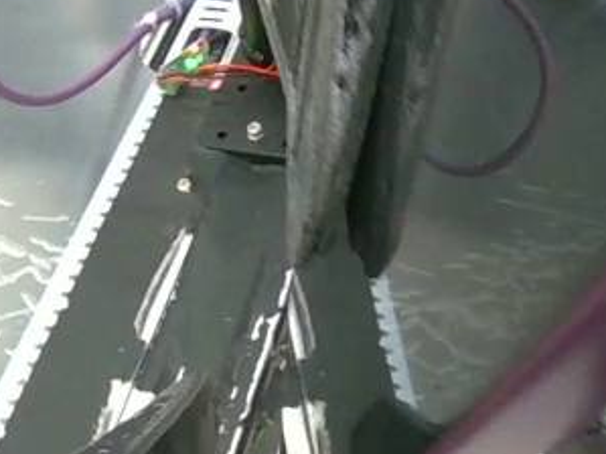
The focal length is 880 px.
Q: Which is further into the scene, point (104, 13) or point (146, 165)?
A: Point (104, 13)
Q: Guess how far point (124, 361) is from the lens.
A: 449 mm
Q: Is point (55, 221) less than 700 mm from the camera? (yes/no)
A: Yes
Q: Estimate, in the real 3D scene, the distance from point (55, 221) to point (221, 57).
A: 154 mm
